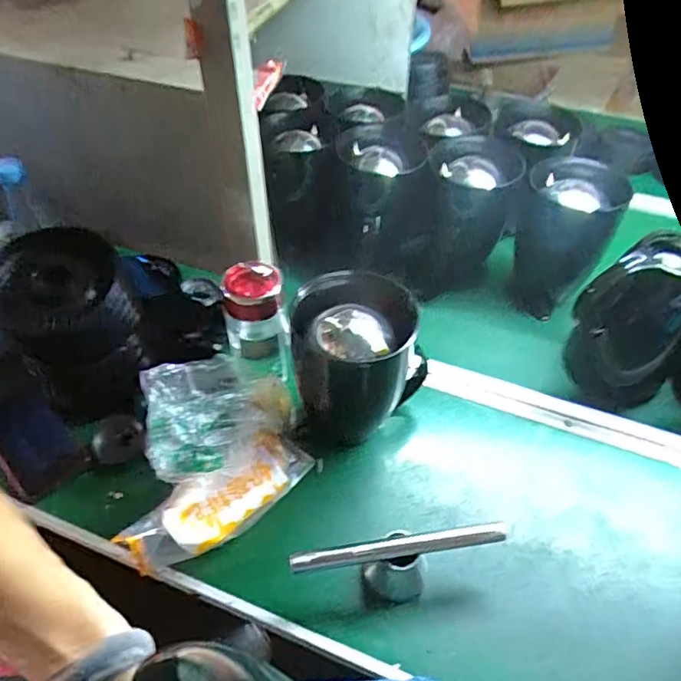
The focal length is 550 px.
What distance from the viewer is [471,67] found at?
6.713ft

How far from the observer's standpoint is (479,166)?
828 millimetres

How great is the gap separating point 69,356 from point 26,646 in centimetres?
35.5

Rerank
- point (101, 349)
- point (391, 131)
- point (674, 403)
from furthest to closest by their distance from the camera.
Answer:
point (391, 131) > point (674, 403) > point (101, 349)

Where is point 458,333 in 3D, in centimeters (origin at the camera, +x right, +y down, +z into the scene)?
(17.6, -1.1, 81.7)

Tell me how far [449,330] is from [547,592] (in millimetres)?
382

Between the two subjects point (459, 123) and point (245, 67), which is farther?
point (459, 123)

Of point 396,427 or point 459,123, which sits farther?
point 459,123

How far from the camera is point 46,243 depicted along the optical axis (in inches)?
23.38

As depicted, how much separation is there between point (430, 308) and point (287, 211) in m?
0.354

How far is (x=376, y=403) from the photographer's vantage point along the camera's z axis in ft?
1.946

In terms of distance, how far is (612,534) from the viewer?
587mm

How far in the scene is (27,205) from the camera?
0.819 meters

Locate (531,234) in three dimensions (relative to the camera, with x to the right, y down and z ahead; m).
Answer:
(0.284, -0.159, 0.821)

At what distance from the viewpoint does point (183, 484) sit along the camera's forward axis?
55.6cm

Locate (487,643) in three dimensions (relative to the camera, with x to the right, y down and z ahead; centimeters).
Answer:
(14.2, 29.2, 53.0)

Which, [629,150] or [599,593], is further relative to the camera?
[629,150]

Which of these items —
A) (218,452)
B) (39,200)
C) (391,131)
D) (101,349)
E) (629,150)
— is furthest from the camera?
(629,150)

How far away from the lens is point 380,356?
0.535 meters

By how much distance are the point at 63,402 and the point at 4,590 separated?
1.256 ft

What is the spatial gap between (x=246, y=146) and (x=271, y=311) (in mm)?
209

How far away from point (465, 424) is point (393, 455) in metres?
0.106

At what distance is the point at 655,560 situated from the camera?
572mm
